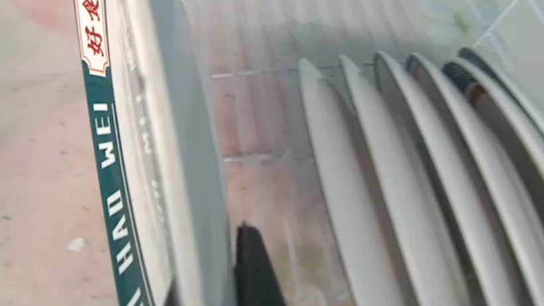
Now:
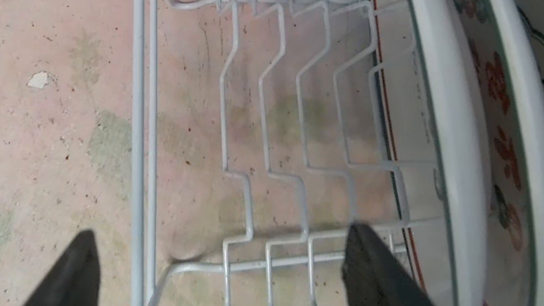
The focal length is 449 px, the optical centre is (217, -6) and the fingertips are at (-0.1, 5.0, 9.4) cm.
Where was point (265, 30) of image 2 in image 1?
[258, 184]
